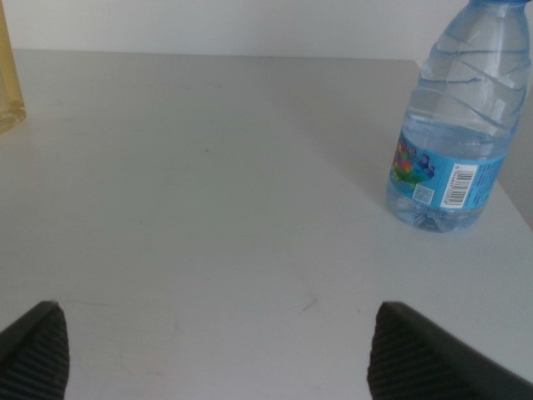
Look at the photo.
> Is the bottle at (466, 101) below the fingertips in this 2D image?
No.
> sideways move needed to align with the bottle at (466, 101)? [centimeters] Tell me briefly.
14.9 centimetres to the right, roughly.
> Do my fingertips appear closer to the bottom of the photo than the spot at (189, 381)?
No.
